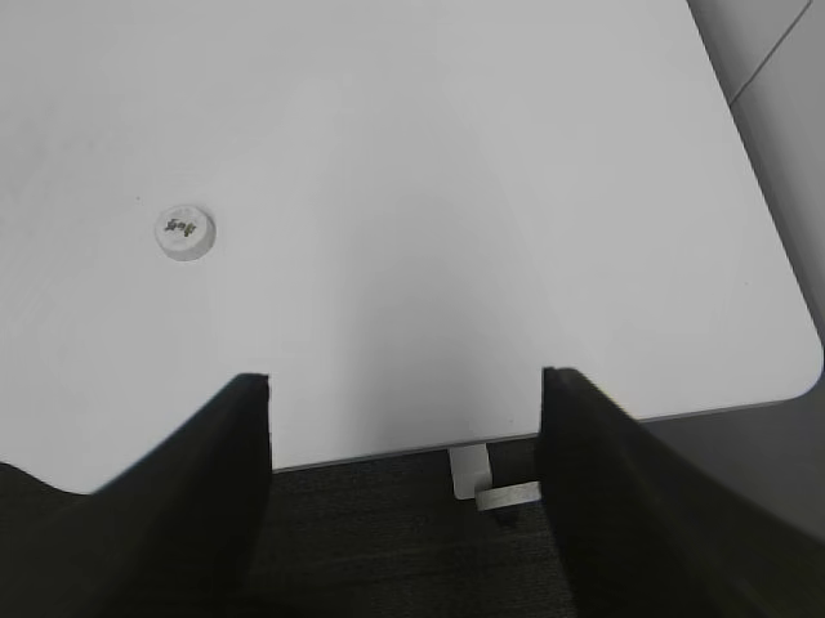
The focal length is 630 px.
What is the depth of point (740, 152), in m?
0.392
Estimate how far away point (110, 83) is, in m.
0.395
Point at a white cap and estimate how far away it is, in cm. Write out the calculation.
Pixel: (184, 228)
Edge pixels: (173, 207), (198, 258)
Apparent span = sqrt((198 - 173)^2 + (258 - 207)^2) = 57 px
Actual span: about 3.2 cm
Distance from the camera = focal length * actual span / apparent span = 630 * 3.2 / 57 = 35.4 cm
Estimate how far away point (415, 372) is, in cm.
33.6
